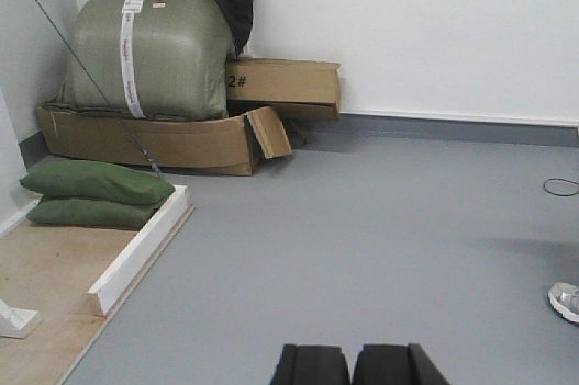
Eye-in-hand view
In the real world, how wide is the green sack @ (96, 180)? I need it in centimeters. 12.4
